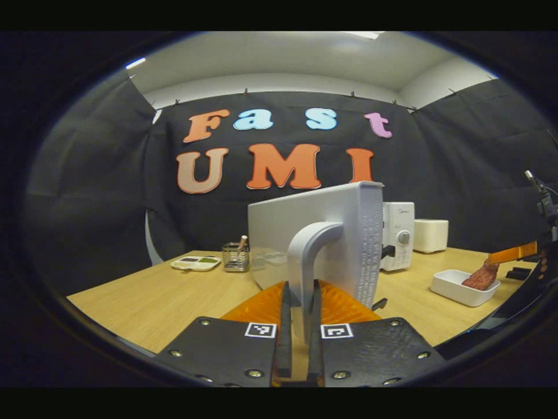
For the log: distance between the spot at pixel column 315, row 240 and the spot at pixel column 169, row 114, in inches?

58.9 inches.

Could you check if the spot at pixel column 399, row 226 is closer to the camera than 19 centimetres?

No.

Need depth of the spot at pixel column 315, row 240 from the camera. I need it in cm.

12.1 centimetres.

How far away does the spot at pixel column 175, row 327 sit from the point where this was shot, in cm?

20.8 centimetres.

